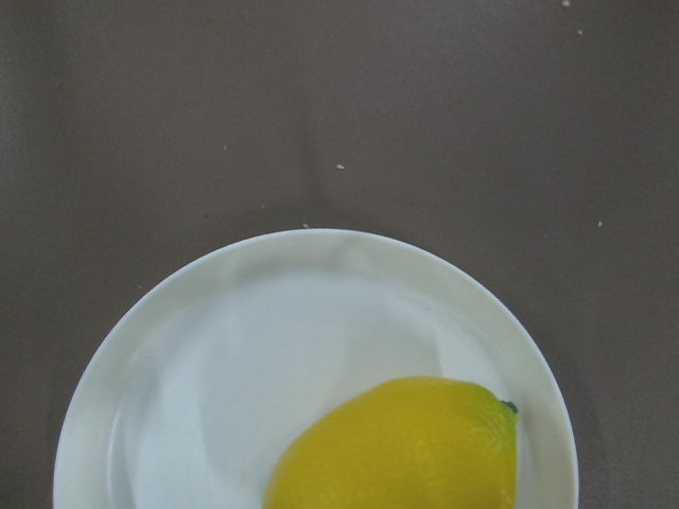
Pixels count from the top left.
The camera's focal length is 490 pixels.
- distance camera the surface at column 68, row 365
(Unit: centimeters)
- roughly 18.8 cm
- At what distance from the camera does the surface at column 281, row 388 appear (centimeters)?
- roughly 18.4 cm
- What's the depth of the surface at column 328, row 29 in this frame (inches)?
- roughly 7.6 in
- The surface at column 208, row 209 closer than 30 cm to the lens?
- yes
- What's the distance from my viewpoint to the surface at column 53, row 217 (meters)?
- roughly 0.189 m
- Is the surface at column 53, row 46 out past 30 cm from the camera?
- no
